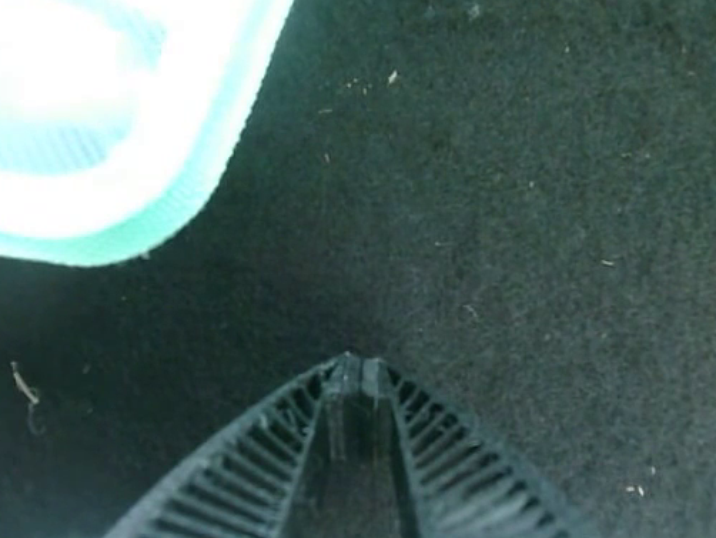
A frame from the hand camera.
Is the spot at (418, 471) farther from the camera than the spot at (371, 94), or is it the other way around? spot at (371, 94)
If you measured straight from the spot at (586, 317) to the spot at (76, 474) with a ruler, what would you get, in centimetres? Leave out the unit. 12.3
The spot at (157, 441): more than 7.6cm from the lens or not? Yes
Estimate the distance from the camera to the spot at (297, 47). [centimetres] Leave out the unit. 16.2
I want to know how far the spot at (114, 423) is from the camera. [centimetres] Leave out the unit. 15.2
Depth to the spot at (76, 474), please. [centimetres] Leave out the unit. 15.1
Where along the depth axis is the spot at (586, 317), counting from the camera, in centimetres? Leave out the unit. 14.8
